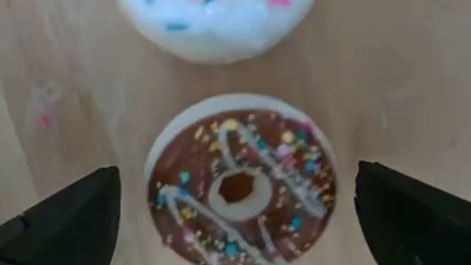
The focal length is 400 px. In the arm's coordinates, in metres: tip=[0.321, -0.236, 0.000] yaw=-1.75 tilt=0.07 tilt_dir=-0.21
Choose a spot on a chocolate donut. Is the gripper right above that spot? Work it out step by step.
Chocolate donut: at (241, 184)
Spot straight below the gripper: (235, 173)
Error right in the image ≈ 0.000 m
Error up in the image ≈ 0.003 m
Image right, in the arm's axes = (cos(yaw), sin(yaw)) = (cos(-1.75), sin(-1.75)) = (-0.178, -0.984)
Image up, in the arm's axes = (-sin(yaw), cos(yaw)) = (0.984, -0.178)
Move = error right · image right + error up · image up = 0.000 · (-0.178, -0.984) + 0.003 · (0.984, -0.178) = (0.003, -0.001) m
Target = tip + move = (0.321, -0.236) + (0.003, -0.001) = (0.324, -0.237) m
Length of the move = √(0.003² + (-0.001)²) = 0.003 m
Lined up (within 0.02 m)? 0.003 < 0.02, so yes
